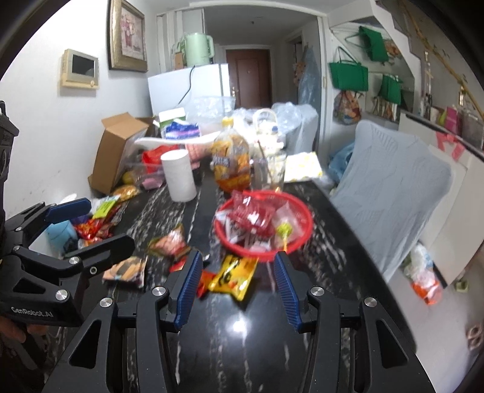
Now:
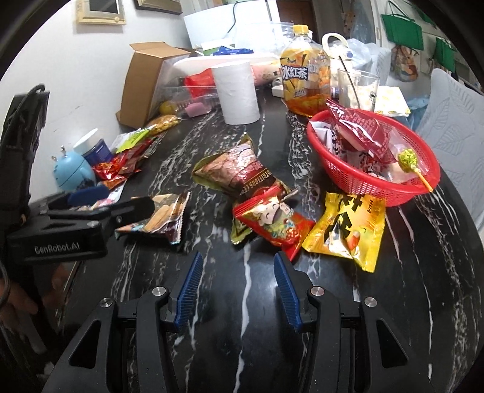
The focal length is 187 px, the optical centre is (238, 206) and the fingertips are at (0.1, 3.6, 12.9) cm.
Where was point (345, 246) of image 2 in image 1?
[228, 287]
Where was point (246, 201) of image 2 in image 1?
[176, 265]
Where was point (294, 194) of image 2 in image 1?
[207, 258]
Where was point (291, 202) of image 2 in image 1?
[205, 263]
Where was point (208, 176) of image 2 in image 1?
[157, 250]
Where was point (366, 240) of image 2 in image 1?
[241, 283]
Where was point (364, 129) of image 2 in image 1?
[251, 215]
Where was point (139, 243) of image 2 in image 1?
[118, 286]
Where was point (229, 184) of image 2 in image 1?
[168, 255]
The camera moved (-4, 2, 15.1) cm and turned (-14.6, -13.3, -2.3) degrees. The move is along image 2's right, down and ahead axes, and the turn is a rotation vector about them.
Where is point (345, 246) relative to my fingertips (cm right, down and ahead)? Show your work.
Match in image 1: (228, 287)
Lens distortion: too large to triangulate
Estimated depth ≈ 13.2 cm
Right of the camera ≈ 8.7 cm
Down from the camera ≈ 3.3 cm
From the fingertips = (right, down, depth) − fingertips = (8.7, 3.3, 13.2) − (0.1, 3.6, 12.9) = (8.6, -0.3, 0.3) cm
Between the fingers? no
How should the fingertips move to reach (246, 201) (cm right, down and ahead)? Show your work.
Match in image 1: (176, 265)
Lens distortion: too large to triangulate
Estimated depth ≈ 15.8 cm
Right of the camera = (x − centre x) × depth / focal length = (246 − 238) × 15.8 / 187 = 0.7 cm
Down from the camera = (y − centre y) × depth / focal length = (201 − 206) × 15.8 / 187 = -0.4 cm
From the fingertips = (right, down, depth) − fingertips = (0.7, -0.4, 15.8) − (0.1, 3.6, 12.9) = (0.6, -4.0, 2.9) cm
Between the fingers? no
